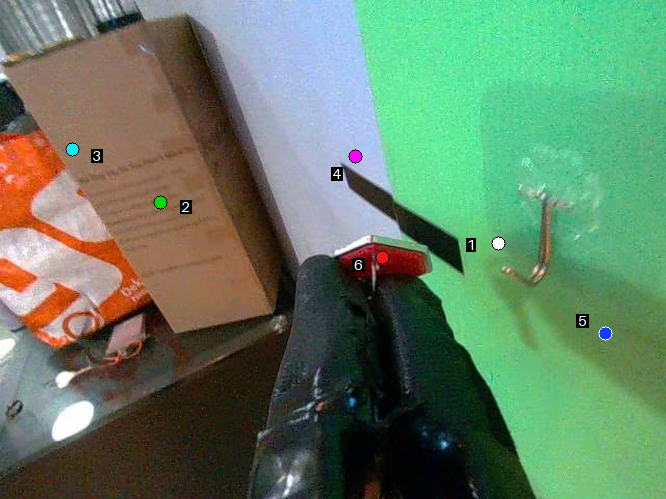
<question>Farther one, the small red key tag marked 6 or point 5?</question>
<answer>point 5</answer>
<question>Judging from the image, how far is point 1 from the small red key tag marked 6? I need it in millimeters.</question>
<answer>around 71 mm</answer>
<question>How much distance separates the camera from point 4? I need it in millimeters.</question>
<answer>around 241 mm</answer>
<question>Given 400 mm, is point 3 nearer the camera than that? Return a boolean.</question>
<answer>false</answer>
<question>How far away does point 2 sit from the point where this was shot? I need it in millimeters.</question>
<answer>around 515 mm</answer>
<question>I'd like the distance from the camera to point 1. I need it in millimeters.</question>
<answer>around 145 mm</answer>
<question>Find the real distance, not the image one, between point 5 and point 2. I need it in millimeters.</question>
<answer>around 495 mm</answer>
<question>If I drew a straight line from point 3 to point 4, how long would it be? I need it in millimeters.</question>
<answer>around 405 mm</answer>
